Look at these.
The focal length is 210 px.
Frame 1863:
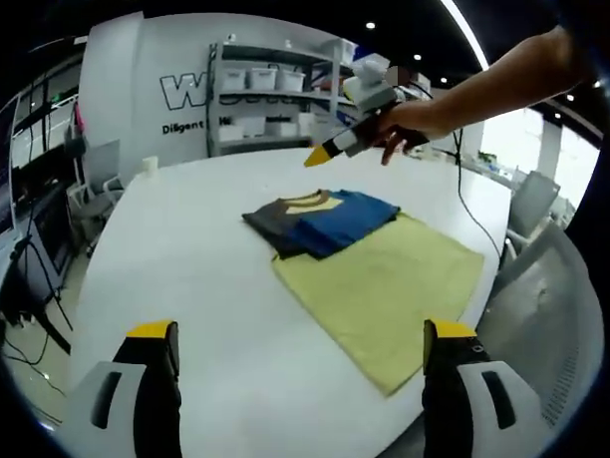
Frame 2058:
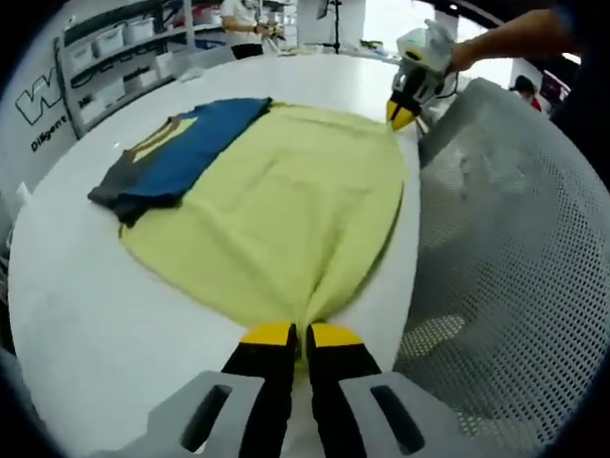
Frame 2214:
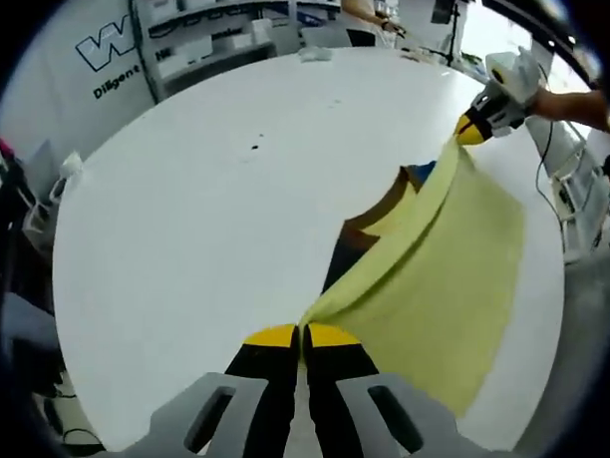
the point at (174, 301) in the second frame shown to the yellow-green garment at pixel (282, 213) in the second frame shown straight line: 0.115 m
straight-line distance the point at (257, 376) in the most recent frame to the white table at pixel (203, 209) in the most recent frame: 0.214 m
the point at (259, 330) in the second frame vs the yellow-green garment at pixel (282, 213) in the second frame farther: the yellow-green garment at pixel (282, 213) in the second frame
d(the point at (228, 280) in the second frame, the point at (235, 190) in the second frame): 0.096 m
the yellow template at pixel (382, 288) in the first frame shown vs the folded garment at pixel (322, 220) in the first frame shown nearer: the yellow template
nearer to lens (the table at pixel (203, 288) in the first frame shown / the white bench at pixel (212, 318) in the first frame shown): the white bench
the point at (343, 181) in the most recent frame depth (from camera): 0.249 m
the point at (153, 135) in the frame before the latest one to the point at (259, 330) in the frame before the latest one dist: 0.401 m
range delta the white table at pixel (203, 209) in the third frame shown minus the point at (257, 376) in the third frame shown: 0.169 m
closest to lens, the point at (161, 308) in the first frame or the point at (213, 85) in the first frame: the point at (161, 308) in the first frame
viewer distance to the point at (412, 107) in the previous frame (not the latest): 0.257 m
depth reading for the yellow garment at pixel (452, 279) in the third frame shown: 0.162 m
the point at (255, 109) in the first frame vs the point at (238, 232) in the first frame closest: the point at (238, 232) in the first frame
